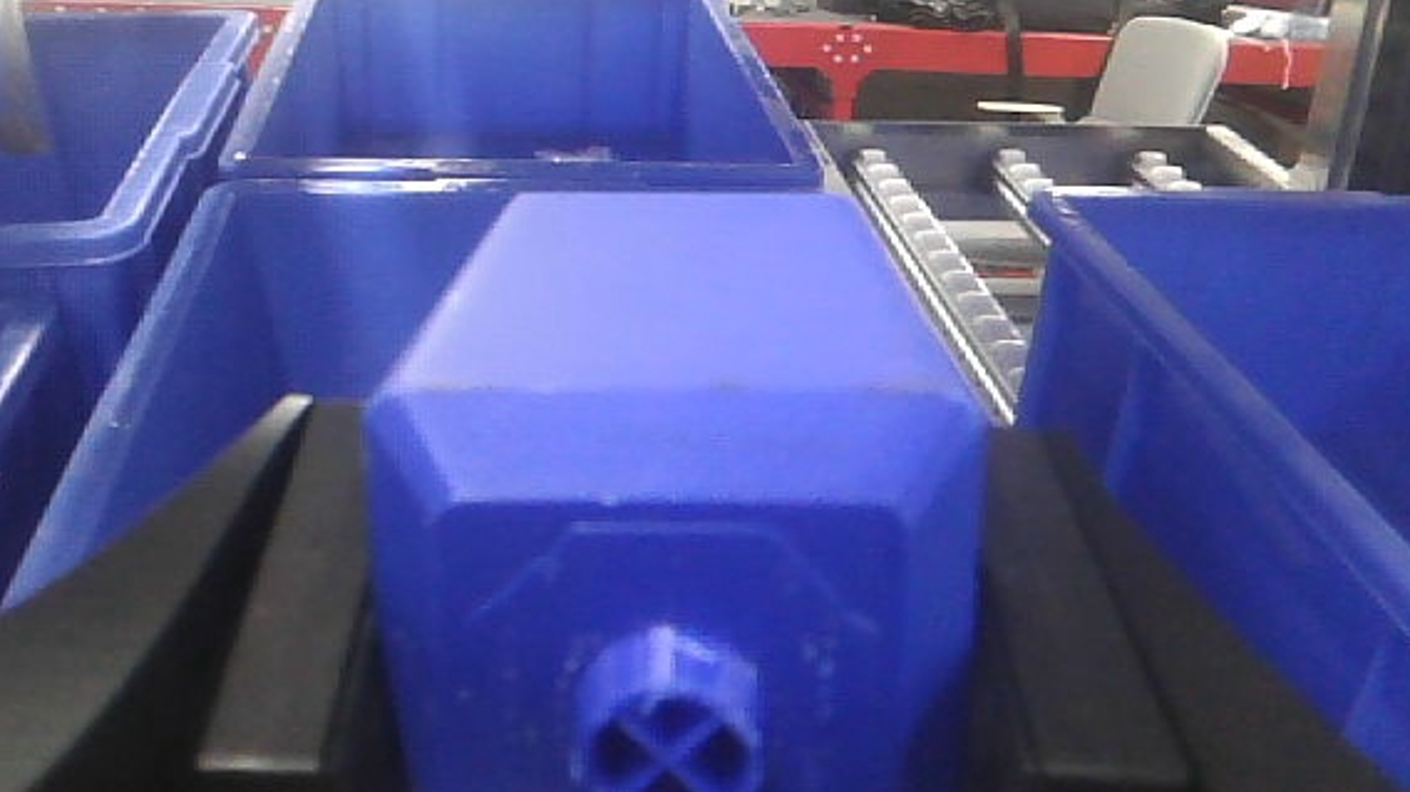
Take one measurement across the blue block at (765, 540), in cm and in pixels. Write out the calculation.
Actual size ≈ 4.2 cm
Edge pixels: (376, 540), (976, 540)
Size in pixels = 976 - 376 = 600 px
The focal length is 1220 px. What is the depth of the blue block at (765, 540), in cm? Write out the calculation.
Depth = focal length * actual size / size in pixels = 1220 * 4.2 / 600 = 8.5 cm
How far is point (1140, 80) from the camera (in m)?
2.406
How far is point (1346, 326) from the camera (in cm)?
77.8
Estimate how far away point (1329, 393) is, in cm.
79.9
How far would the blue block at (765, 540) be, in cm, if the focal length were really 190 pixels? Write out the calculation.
Depth = focal length * actual size / size in pixels = 190 * 4.2 / 600 = 1.3 cm
